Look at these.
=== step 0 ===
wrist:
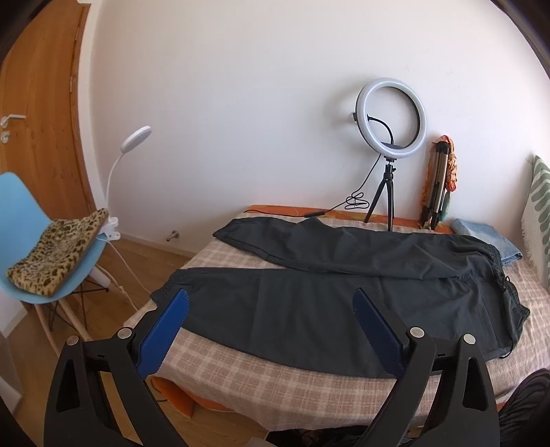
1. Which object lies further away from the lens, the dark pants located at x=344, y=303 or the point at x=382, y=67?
The point at x=382, y=67
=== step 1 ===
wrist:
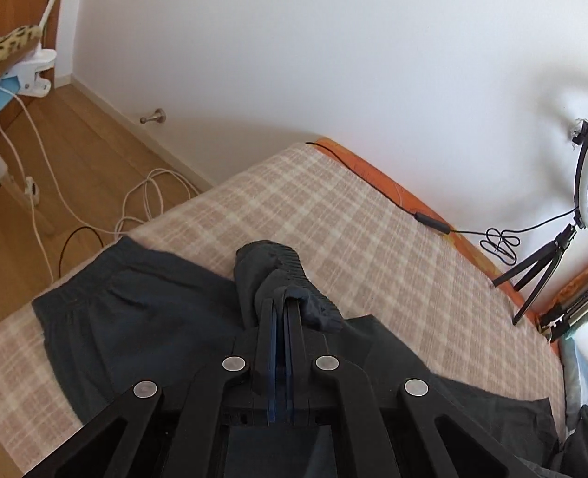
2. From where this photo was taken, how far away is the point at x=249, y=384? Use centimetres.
Approximately 7.3cm
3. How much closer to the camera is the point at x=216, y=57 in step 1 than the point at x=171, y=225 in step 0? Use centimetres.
51.0cm
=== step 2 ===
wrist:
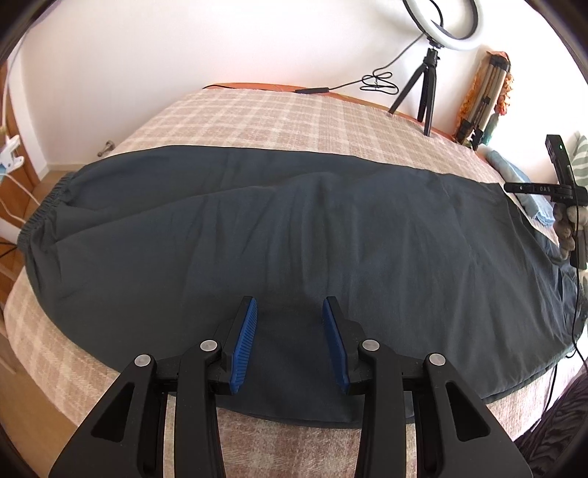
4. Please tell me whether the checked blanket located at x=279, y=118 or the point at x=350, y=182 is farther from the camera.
The checked blanket located at x=279, y=118
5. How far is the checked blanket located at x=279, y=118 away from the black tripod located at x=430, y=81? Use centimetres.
Approximately 32.8cm
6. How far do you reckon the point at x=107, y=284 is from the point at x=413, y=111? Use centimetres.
Approximately 64.1cm
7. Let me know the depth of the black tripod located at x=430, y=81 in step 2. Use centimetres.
Approximately 29.5cm
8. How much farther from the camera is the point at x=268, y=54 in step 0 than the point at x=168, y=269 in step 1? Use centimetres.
31.6cm
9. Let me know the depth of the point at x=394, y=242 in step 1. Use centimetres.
Approximately 37.7cm
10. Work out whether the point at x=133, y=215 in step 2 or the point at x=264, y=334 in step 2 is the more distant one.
The point at x=133, y=215 in step 2
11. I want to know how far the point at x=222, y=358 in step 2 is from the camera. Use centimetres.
Approximately 7.1cm
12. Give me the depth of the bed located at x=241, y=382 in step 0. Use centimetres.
Approximately 23.7cm
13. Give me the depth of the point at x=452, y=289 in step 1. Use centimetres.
Approximately 36.5cm
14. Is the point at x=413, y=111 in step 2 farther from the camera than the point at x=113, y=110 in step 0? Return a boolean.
False
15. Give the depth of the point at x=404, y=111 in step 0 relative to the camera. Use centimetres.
Approximately 48.7cm
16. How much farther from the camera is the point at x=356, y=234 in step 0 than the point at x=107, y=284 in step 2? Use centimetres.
42.4cm
